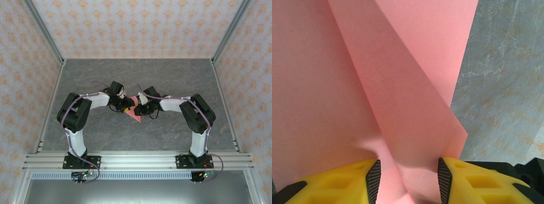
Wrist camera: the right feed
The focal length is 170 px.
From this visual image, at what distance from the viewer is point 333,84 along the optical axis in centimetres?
6.1

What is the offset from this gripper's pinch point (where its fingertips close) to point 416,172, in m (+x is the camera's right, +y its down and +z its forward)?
(0.005, 0.008, 0.009)

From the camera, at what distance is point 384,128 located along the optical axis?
3.17 inches

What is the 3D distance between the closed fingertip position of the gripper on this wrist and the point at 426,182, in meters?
0.029

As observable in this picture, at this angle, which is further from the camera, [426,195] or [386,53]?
[426,195]

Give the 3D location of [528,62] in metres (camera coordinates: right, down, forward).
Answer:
(0.145, -0.047, 0.195)

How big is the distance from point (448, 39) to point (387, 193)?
100mm

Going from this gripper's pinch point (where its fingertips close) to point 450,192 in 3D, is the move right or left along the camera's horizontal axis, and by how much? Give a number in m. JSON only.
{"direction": "right", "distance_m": 0.019}

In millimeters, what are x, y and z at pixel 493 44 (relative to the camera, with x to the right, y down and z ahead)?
(66, -43, 125)

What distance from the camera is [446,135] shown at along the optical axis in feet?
0.322

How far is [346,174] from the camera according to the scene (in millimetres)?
70

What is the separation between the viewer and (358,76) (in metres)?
0.064

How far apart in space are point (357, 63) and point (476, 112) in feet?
0.414

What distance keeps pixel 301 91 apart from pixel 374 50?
0.029 meters

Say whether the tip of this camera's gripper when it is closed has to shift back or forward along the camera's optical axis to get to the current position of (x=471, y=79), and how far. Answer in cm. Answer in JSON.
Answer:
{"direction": "forward", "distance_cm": 3.1}

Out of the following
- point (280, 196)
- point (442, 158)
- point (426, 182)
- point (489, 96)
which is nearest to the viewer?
point (280, 196)

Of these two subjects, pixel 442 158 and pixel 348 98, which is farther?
pixel 442 158

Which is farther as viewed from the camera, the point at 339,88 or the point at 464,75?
the point at 464,75

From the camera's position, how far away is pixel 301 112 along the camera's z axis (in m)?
0.058

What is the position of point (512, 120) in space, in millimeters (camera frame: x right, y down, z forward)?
(162, 27, 251)

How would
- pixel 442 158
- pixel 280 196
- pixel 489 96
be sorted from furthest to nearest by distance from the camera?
pixel 489 96
pixel 442 158
pixel 280 196

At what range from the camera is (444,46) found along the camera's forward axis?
0.088 m

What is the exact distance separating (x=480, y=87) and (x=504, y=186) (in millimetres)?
94

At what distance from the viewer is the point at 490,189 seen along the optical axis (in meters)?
0.059

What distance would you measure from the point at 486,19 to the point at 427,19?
56mm

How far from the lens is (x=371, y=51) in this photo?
0.205 ft
